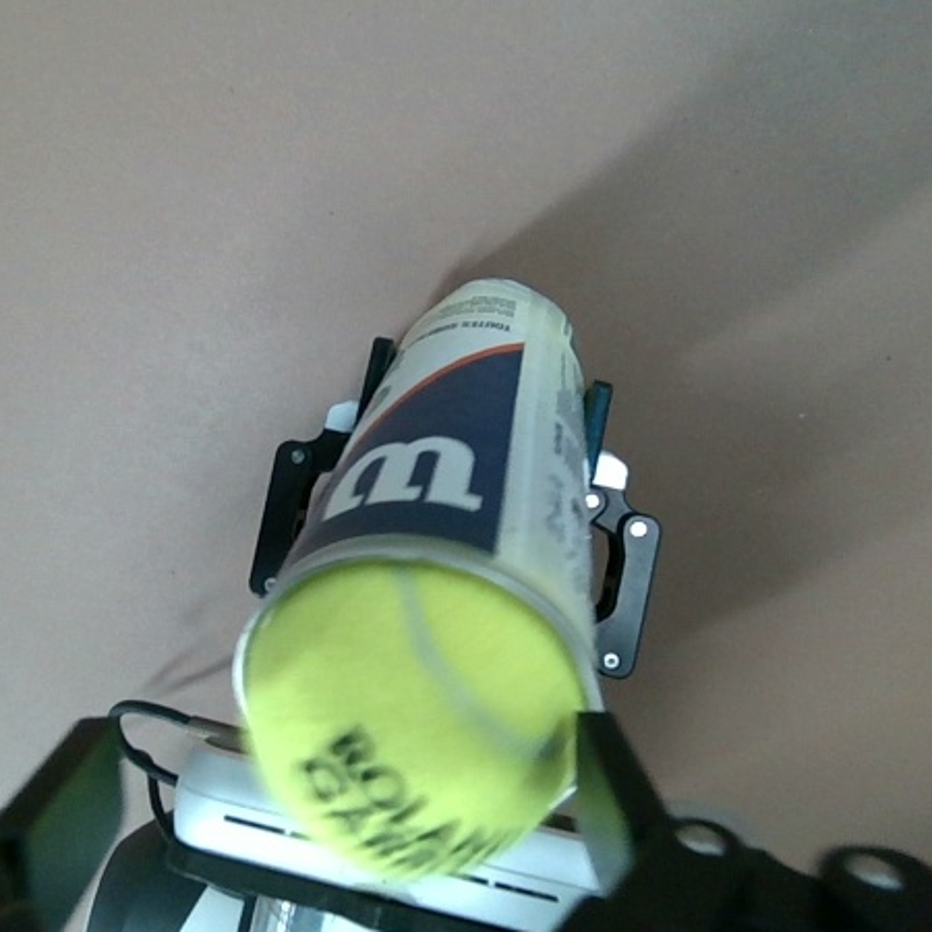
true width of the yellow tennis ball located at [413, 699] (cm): 6
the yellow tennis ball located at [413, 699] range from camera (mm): 141
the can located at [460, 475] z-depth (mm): 168
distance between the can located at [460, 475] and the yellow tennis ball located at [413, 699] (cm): 5
